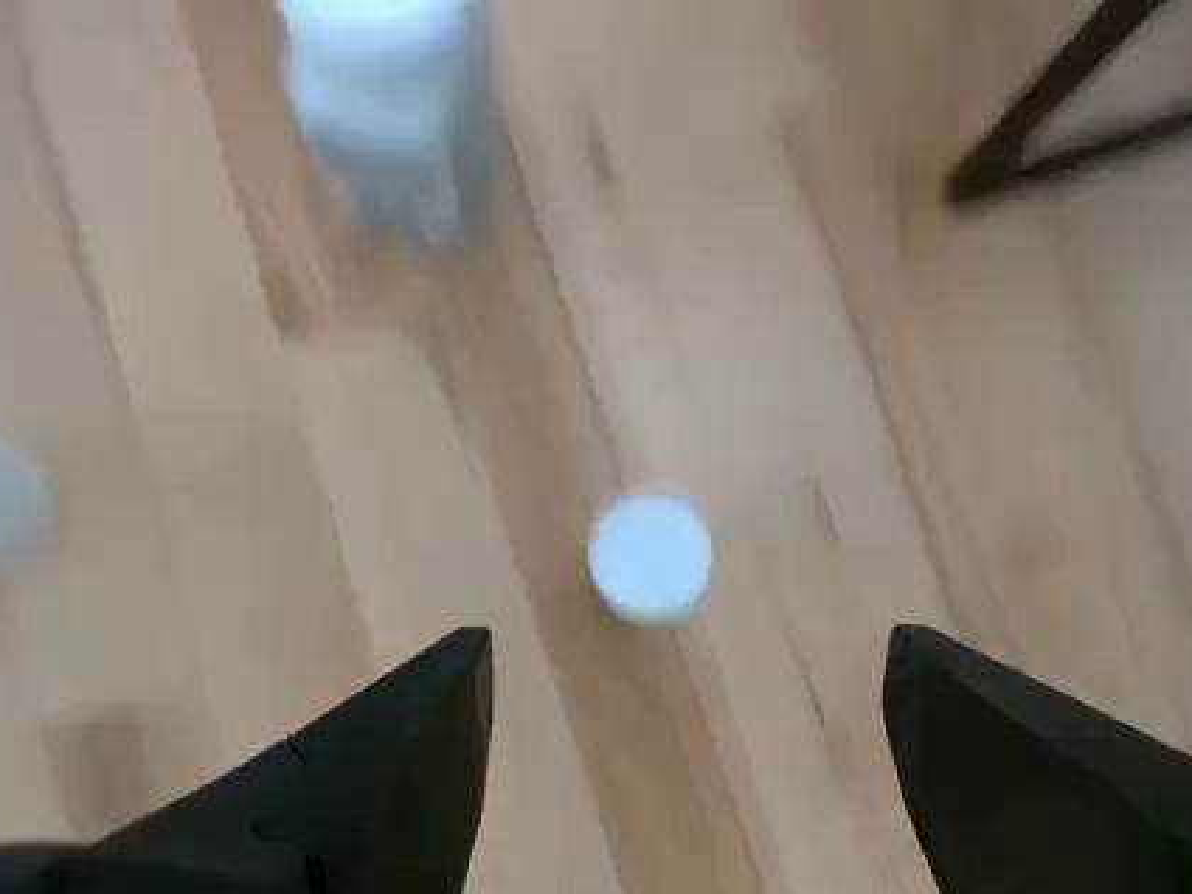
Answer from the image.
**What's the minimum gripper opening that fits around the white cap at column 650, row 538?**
1.0 in

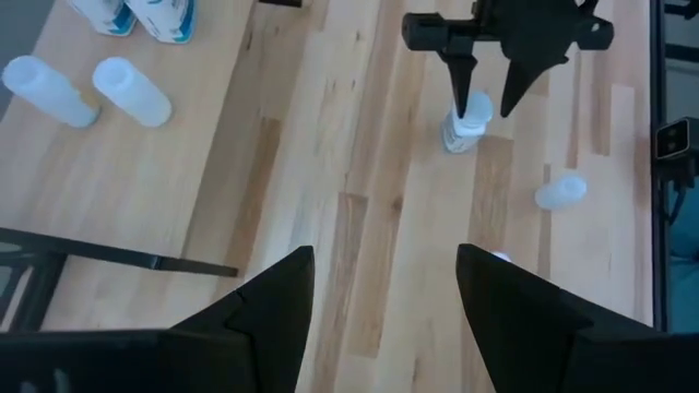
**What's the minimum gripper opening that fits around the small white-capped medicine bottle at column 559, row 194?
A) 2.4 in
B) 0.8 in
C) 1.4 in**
C)

